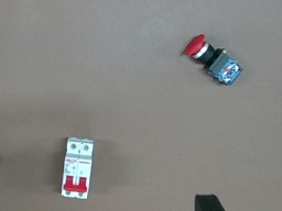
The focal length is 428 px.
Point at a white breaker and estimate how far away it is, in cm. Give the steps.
Pixel: (79, 168)
Edges: (74, 198), (81, 138)
Apparent size = √((81 - 74)² + (198 - 138)²) = 60 px
Physical size ≈ 7.9 cm
Depth = focal length · physical size / apparent size = 428 · 7.9 / 60 = 56.4 cm
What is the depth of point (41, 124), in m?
0.625
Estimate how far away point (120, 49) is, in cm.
62.8
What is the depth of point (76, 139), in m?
0.588
